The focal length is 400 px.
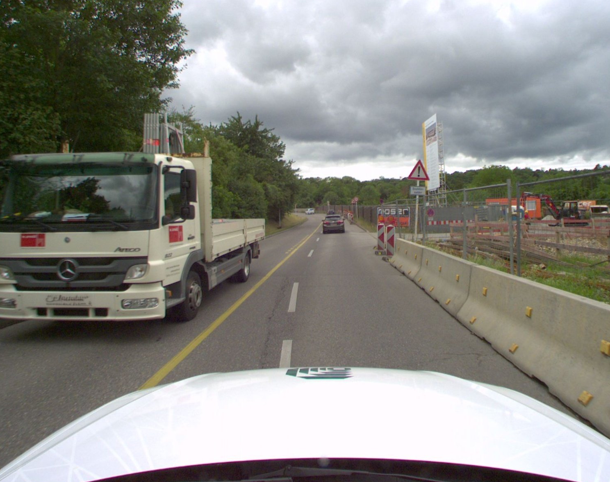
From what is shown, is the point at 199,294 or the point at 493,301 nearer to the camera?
the point at 493,301

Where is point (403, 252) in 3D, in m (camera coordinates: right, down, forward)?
(2.87, 0.33, 11.62)

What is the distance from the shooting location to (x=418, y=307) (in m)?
6.68

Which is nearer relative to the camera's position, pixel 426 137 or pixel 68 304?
pixel 68 304

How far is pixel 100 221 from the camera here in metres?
5.53

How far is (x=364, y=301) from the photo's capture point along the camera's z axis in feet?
24.1

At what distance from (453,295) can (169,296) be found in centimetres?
443

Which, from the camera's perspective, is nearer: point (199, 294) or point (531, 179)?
point (531, 179)

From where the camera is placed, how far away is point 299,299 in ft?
24.6

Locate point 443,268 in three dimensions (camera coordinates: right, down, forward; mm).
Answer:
(2585, 501, 7426)

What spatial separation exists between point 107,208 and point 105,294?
192 centimetres

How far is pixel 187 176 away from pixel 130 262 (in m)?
1.51

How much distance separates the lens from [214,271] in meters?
7.47

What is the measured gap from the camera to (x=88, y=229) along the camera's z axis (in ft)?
18.1

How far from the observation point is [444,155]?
96.4 ft

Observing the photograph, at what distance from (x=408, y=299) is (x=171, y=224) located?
437cm

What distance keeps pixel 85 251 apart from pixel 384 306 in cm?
459

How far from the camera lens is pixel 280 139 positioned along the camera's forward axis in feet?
205

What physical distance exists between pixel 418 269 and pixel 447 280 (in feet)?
7.68

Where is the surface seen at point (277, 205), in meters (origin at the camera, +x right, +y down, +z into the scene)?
(-2.97, -3.74, 42.50)

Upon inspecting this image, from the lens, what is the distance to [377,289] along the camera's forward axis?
844 cm

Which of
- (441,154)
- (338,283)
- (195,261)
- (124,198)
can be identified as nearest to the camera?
(195,261)

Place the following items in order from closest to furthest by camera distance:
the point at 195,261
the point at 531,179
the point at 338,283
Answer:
the point at 531,179
the point at 195,261
the point at 338,283
